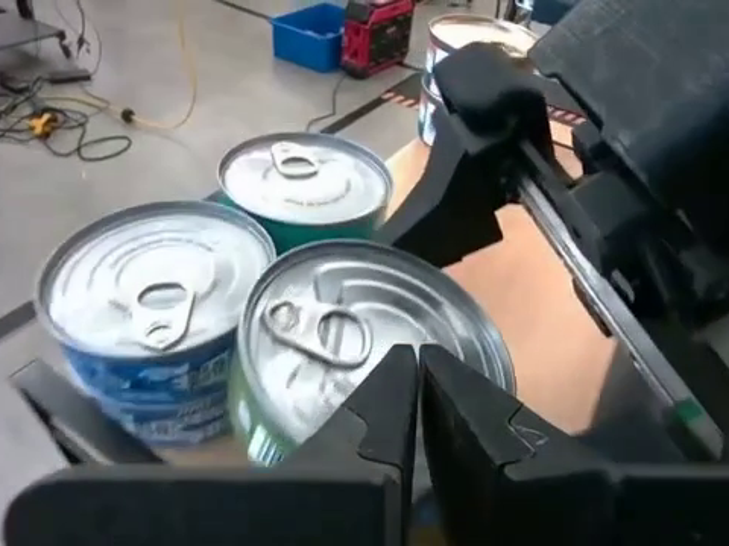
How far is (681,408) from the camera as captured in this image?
0.390 ft

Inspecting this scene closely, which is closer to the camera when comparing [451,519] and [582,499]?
[582,499]

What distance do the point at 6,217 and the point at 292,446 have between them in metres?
2.121

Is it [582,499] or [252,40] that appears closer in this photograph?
[582,499]

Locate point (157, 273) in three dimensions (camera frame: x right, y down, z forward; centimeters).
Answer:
(-8.0, 0.0, 19.1)

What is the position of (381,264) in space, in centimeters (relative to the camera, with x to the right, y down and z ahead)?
(0.6, -0.3, 16.7)

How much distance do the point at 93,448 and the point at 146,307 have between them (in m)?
0.051

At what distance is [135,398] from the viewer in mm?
175

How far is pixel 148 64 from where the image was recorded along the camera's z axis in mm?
2773

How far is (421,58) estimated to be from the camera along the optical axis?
3208 millimetres

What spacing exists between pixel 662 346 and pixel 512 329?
0.139m

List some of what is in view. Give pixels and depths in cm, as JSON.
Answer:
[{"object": "teal-label tin", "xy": [304, 173], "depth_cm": 25.0}, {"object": "blue-label tin", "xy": [151, 310], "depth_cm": 17.7}]

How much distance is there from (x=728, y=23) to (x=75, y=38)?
356.0 cm

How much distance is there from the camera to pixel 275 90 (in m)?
2.696

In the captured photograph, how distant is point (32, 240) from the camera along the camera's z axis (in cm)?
171.9

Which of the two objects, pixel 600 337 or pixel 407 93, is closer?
pixel 600 337

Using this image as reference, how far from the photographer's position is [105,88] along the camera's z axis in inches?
100.09

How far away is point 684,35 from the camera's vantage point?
8.8 cm
